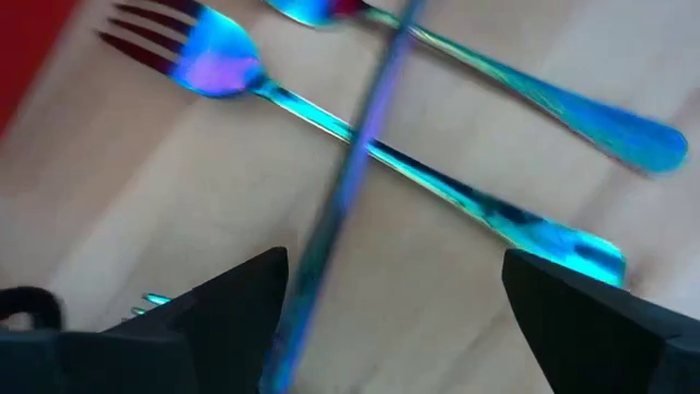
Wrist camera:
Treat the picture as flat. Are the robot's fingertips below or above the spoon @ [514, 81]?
below
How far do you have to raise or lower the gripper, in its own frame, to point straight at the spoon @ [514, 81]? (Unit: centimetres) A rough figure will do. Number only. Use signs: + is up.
+5
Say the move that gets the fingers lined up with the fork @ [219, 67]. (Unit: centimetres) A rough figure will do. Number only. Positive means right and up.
-6, +6
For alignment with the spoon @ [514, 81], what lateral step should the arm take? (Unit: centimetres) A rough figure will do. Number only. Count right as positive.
+5
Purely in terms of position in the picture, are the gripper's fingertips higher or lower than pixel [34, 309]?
higher
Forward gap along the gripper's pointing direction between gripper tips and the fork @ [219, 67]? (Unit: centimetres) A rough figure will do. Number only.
3
